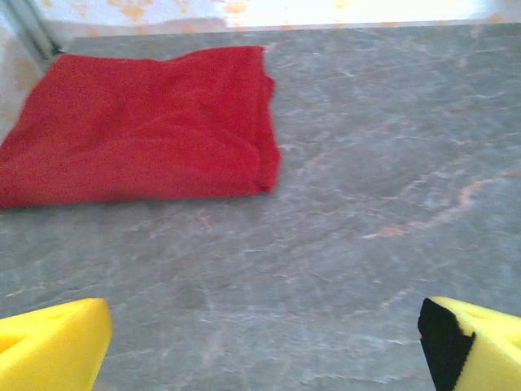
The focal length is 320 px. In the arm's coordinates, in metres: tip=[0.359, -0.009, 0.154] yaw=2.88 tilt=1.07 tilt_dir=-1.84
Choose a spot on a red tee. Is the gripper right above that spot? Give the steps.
Red tee: pixel (138, 134)
Going straight down, the gripper lands at: (264, 373)
Offset right in the picture ≈ -0.108 m
Offset up in the picture ≈ 0.184 m
Picture right, in the arm's axes = (cos(yaw), sin(yaw)) = (cos(2.88), sin(2.88)) = (-0.966, 0.259)
Picture up, in the arm's axes = (-sin(yaw), cos(yaw)) = (-0.259, -0.966)
Move = offset right × picture right + offset up × picture up = -0.108 × (-0.966, 0.259) + 0.184 × (-0.259, -0.966) = (0.057, -0.206) m
New position = tip + move = (0.359, -0.009) + (0.057, -0.206) = (0.416, -0.215) m
Length of the move = √(0.057² + (-0.206)²) = 0.214 m
Lined up (within 0.02 m)? 0.214 ≥ 0.02, so no
